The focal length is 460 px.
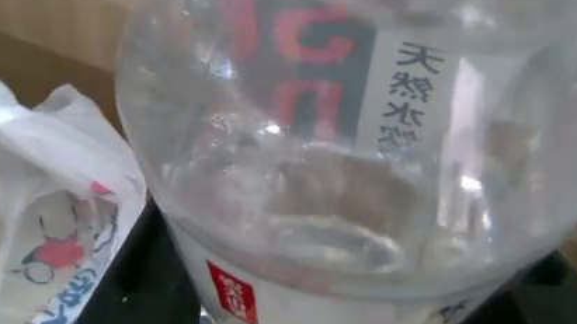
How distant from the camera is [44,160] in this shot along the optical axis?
1.342 feet

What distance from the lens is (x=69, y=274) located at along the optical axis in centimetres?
43.4

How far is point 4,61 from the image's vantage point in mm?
568

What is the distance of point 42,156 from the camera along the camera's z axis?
40.4 cm

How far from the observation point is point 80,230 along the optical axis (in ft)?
1.508

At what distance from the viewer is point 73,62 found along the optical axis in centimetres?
58.8

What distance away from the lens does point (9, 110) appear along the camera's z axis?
34.7 cm

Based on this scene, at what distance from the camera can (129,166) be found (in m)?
0.405

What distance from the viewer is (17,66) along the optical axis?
1.860ft
